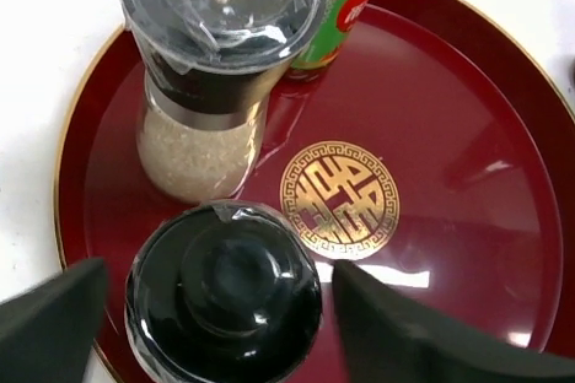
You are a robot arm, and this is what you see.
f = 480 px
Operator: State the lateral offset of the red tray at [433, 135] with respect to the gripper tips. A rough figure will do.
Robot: right by 128 millimeters
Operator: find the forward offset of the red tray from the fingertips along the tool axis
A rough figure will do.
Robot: 143 millimeters
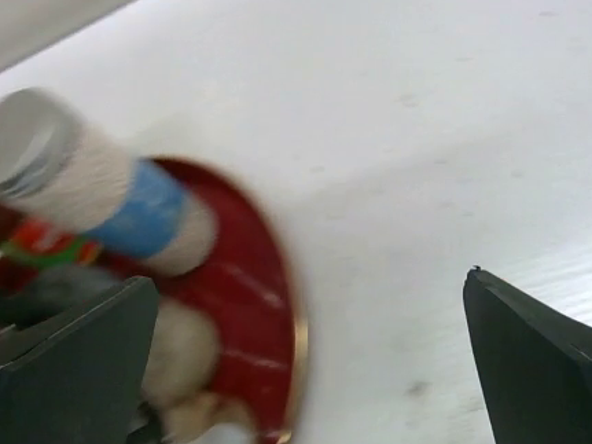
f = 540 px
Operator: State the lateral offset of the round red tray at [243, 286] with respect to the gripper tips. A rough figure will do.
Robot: left by 49 millimeters
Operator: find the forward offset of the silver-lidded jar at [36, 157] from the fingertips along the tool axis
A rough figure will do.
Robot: 106 millimeters
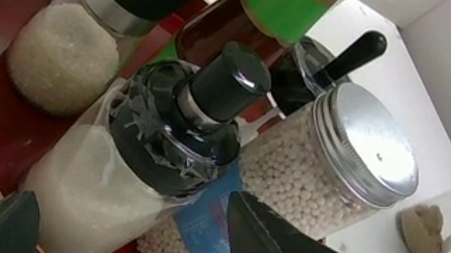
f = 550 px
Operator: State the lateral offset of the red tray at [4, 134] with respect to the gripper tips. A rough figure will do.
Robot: left by 76 millimeters
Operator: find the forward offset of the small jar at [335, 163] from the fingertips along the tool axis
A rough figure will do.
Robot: 57 millimeters
